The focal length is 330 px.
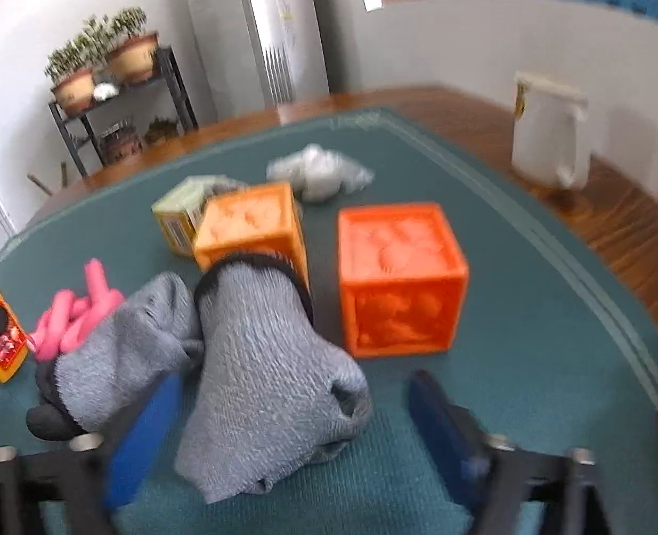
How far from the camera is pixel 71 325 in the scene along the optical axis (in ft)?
0.577

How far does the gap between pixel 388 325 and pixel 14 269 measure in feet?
1.677

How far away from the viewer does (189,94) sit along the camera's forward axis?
4.673ft

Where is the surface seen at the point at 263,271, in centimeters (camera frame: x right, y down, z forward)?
(-2.8, 0.2, 14.0)

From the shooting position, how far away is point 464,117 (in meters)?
0.443

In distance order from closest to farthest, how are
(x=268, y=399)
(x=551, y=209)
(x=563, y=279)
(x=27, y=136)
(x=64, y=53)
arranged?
(x=268, y=399) → (x=563, y=279) → (x=551, y=209) → (x=64, y=53) → (x=27, y=136)

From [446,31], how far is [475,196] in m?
0.576

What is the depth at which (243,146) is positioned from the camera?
439mm

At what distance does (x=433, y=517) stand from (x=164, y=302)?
5.98 inches

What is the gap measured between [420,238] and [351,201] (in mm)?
138

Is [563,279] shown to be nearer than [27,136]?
Yes

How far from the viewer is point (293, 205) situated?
18.9 centimetres

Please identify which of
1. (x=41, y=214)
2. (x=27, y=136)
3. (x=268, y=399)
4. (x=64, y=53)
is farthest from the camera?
(x=27, y=136)

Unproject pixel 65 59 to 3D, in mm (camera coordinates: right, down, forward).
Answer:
(-1119, -966, 864)

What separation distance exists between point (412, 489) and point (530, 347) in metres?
0.096

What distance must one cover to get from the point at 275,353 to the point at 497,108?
1.972 feet

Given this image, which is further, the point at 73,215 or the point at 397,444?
the point at 73,215

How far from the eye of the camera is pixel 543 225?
220 millimetres

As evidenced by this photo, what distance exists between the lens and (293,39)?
104.1 cm

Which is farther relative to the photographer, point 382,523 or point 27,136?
point 27,136

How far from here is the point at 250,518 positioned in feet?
0.336

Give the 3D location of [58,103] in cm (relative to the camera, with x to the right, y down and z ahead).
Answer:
(-118.5, -78.1, 95.9)

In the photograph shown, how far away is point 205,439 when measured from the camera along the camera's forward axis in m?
0.090
